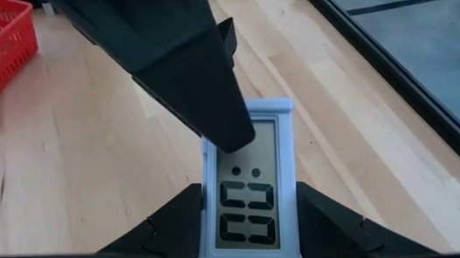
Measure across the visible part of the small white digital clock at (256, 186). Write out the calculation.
Real size ≈ 3.2 cm
Opposite edges: (203, 186), (295, 186)
Size in pixels = 295 - 203 = 92 px
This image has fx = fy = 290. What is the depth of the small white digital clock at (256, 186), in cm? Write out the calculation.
Distance from the camera = focal length * real size / size in pixels = 290 * 3.2 / 92 = 10.1 cm
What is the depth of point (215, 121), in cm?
8.7
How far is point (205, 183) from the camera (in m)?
0.101
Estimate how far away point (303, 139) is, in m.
0.331
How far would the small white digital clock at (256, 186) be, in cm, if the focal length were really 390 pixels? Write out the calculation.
Distance from the camera = focal length * real size / size in pixels = 390 * 3.2 / 92 = 13.6 cm
